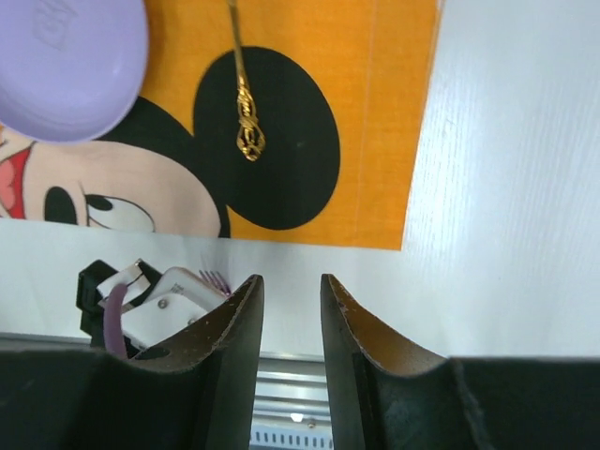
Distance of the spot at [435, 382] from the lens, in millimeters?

38

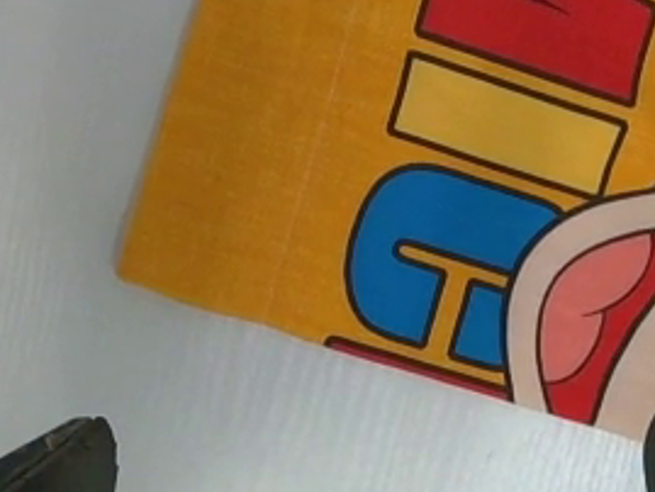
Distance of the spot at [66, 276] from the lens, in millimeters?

304

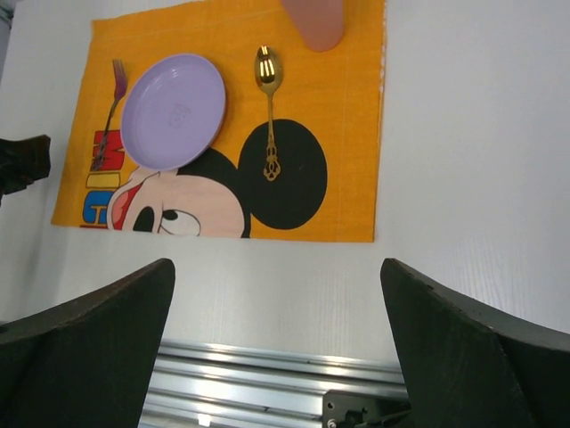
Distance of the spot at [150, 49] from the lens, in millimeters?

626

